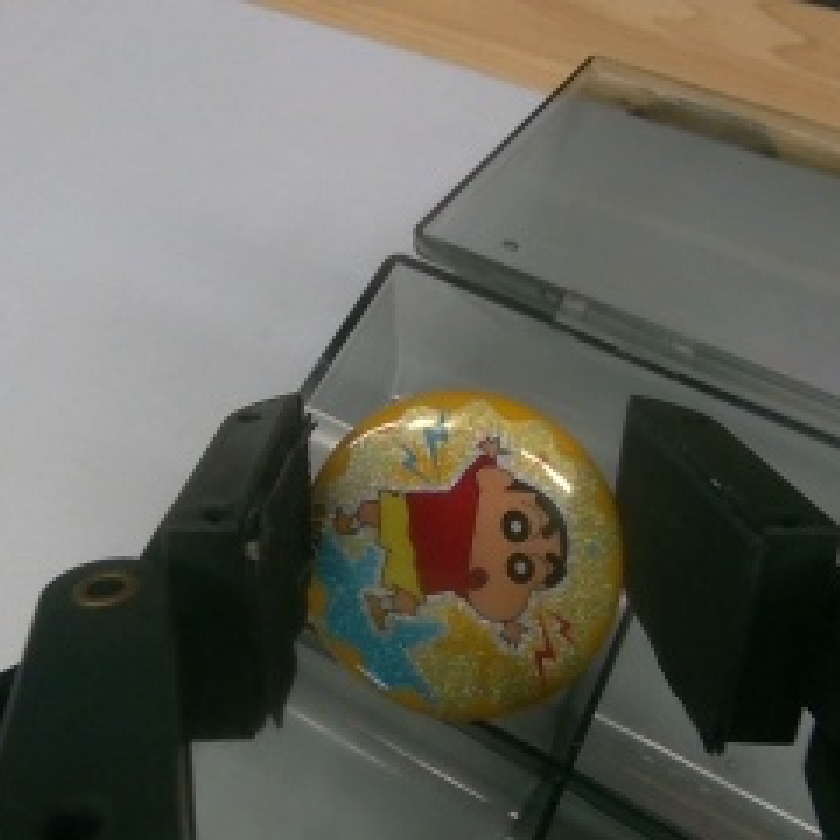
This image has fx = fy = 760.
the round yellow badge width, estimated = 3.5 cm
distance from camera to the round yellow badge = 8.5 cm
